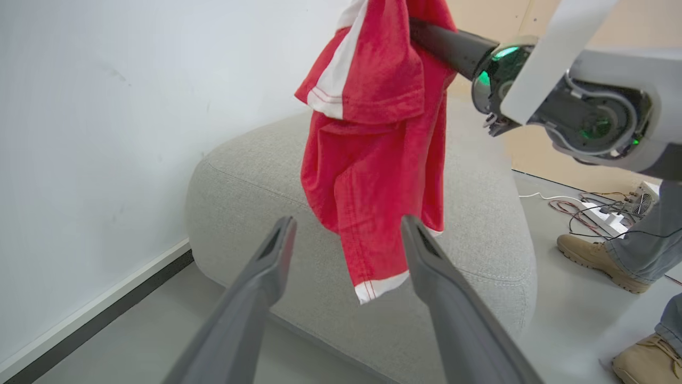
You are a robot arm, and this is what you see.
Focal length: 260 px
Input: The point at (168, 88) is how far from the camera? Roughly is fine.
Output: Somewhere near 17 in.
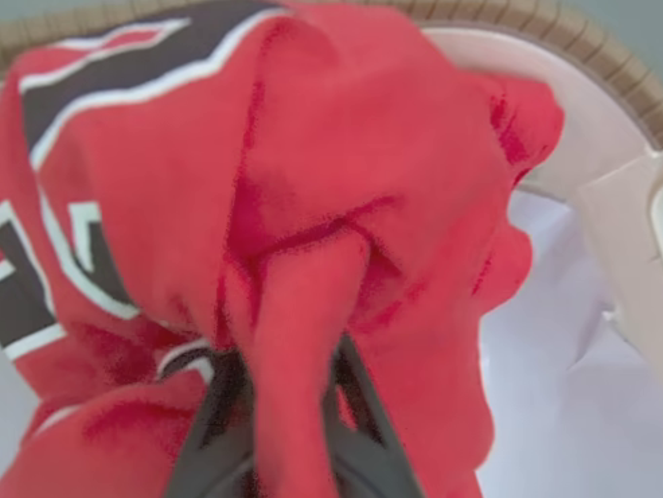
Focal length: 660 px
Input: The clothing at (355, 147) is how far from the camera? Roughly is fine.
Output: Somewhere near 4 in.
